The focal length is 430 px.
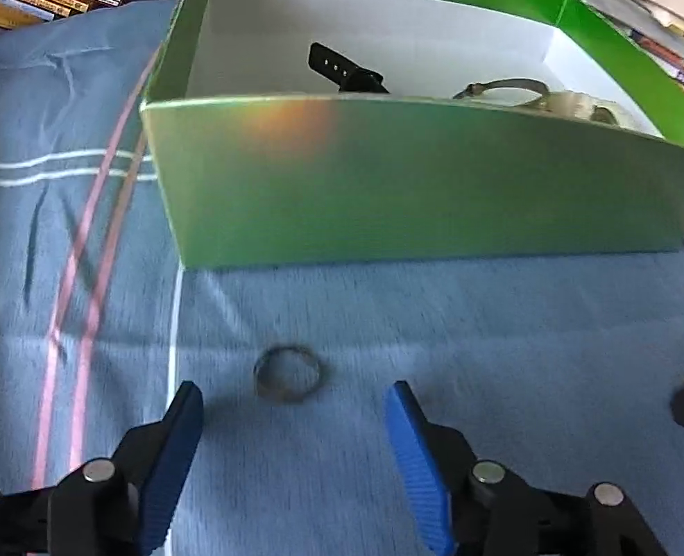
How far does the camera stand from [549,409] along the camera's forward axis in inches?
5.42

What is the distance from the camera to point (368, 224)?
0.14 metres

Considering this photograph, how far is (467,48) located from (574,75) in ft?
0.29

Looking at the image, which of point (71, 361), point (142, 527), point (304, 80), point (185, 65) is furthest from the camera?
point (304, 80)

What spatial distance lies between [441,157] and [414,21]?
207 mm

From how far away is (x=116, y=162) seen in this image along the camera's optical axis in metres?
0.17

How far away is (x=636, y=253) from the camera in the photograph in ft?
0.62

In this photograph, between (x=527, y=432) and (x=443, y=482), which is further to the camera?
(x=527, y=432)

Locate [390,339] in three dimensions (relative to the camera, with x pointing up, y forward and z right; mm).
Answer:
(-21, 145, 17)

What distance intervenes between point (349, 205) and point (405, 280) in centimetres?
4.3

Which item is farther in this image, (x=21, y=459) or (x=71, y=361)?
(x=71, y=361)

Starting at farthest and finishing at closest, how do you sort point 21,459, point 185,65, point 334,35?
point 334,35, point 185,65, point 21,459

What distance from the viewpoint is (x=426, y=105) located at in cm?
10.2

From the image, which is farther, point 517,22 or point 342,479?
point 517,22

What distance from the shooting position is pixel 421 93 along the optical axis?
0.766 feet

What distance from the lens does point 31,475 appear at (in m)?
0.10

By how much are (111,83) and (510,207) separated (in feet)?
0.75

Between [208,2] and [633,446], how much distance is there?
12.74 inches

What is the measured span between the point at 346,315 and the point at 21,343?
4.74 inches

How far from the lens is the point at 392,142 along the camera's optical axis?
111 millimetres

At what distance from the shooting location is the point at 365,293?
6.07 inches

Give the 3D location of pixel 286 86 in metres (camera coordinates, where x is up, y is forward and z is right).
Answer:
(0.106, 0.219, -0.029)

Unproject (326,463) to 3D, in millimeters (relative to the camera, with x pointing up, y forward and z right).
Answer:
(-55, 120, -4)
